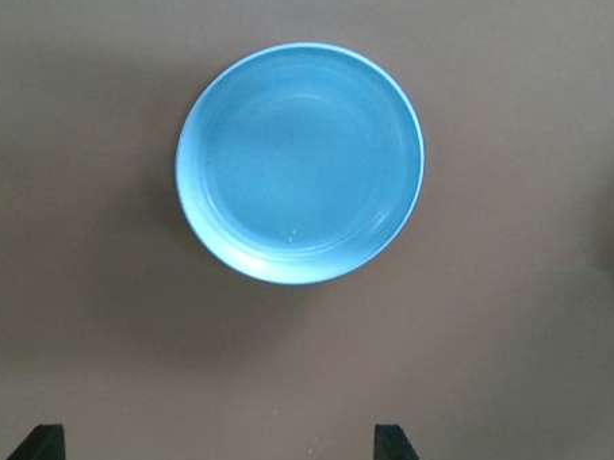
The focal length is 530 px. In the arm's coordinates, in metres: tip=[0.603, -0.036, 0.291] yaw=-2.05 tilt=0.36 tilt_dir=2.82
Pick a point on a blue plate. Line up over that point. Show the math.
Blue plate: pixel (299, 163)
Going straight down, the gripper lands at: (218, 160)
Gap right in the image ≈ 0.067 m
Gap up in the image ≈ -0.007 m
Image right, in the arm's axes = (cos(yaw), sin(yaw)) = (cos(-2.05), sin(-2.05)) = (-0.461, -0.887)
Image up, in the arm's axes = (-sin(yaw), cos(yaw)) = (0.887, -0.461)
Move = gap right × image right + gap up × image up = 0.067 × (-0.461, -0.887) + (-0.007) × (0.887, -0.461) = (-0.037, -0.056) m
New position = tip + move = (0.603, -0.036) + (-0.037, -0.056) = (0.566, -0.092) m
Length of the move = √((-0.037)² + (-0.056)²) = 0.067 m
Already lined up (within 0.02 m)? 0.067 ≥ 0.02, so no
